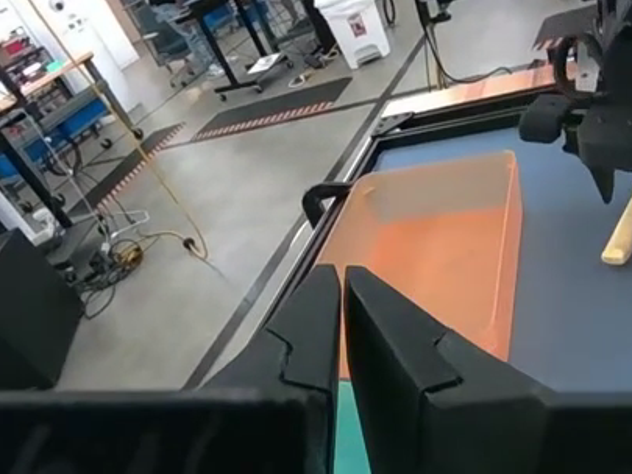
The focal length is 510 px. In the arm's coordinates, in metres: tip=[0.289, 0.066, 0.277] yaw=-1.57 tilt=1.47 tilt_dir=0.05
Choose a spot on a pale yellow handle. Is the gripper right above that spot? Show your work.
Pale yellow handle: at (621, 245)
Where the gripper would land: below the image
Gap right in the image ≈ 0.180 m
Gap up in the image ≈ 0.280 m
Image right, in the arm's axes = (cos(yaw), sin(yaw)) = (cos(-1.57), sin(-1.57)) = (0.001, -1.000)
Image up, in the arm's axes = (-sin(yaw), cos(yaw)) = (1.000, 0.001)
Move = gap right × image right + gap up × image up = 0.180 × (0.001, -1.000) + 0.280 × (1.000, 0.001) = (0.280, -0.180) m
Goal = tip + move = (0.289, 0.066) + (0.280, -0.180) = (0.569, -0.114) m
Distance to move = √(0.280² + (-0.180)²) = 0.333 m
Lined up (within 0.02 m)? 0.333 ≥ 0.02, so no
